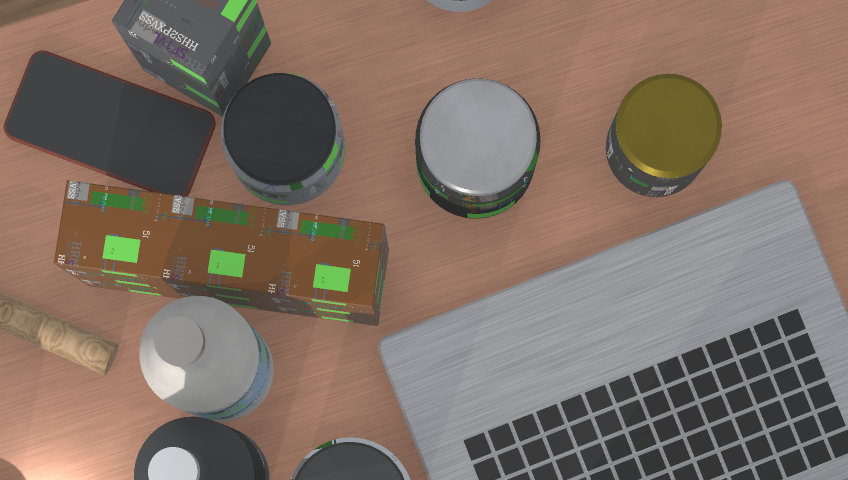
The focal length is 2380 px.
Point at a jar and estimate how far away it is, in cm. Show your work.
Position in the image: (283, 138)
Edge pixels: (233, 168), (335, 108)
Apparent span = √((335 - 233)² + (168 - 108)²) = 118 px
Physical span ≈ 8.3 cm
Distance = focal length × physical span / apparent span = 2380 × 8.3 / 118 = 167.4 cm
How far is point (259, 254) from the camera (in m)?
1.59
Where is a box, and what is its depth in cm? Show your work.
Position in the image: (223, 252)
Edge pixels: (59, 230), (384, 275)
Apparent span = √((384 - 59)² + (275 - 230)²) = 328 px
Physical span ≈ 22.3 cm
Distance = focal length × physical span / apparent span = 2380 × 22.3 / 328 = 161.8 cm
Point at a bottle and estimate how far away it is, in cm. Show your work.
Position in the image: (206, 359)
Edge pixels: (165, 401), (245, 321)
Apparent span = √((245 - 165)² + (401 - 321)²) = 113 px
Physical span ≈ 7.4 cm
Distance = focal length × physical span / apparent span = 2380 × 7.4 / 113 = 155.9 cm
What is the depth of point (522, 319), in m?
1.74
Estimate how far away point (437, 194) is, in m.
1.70
